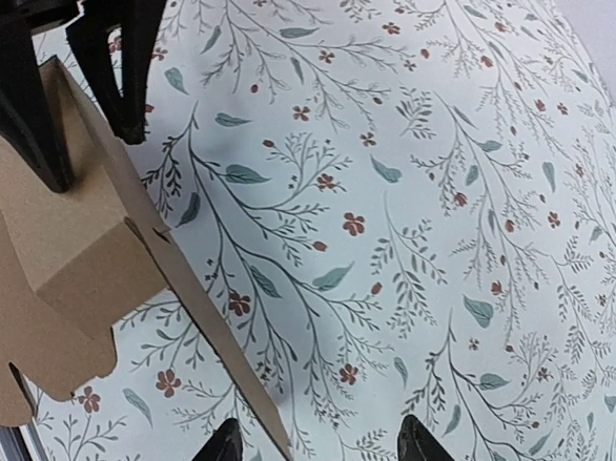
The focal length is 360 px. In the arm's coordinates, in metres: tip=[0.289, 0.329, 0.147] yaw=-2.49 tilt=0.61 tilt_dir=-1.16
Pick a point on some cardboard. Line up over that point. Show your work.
Cardboard: pixel (96, 249)
Going straight down, the gripper lands at: (284, 362)
Offset right in the picture ≈ -0.084 m
Offset up in the picture ≈ 0.059 m
Picture right, in the arm's axes = (cos(yaw), sin(yaw)) = (cos(-2.49), sin(-2.49)) = (-0.795, -0.606)
Picture up, in the arm's axes = (-sin(yaw), cos(yaw)) = (0.606, -0.795)
Move = offset right × picture right + offset up × picture up = -0.084 × (-0.795, -0.606) + 0.059 × (0.606, -0.795) = (0.103, 0.004) m
New position = tip + move = (0.289, 0.329) + (0.103, 0.004) = (0.392, 0.333) m
Distance to move = √(0.103² + 0.004²) = 0.103 m
Lined up already (within 0.02 m)? 0.103 ≥ 0.02, so no
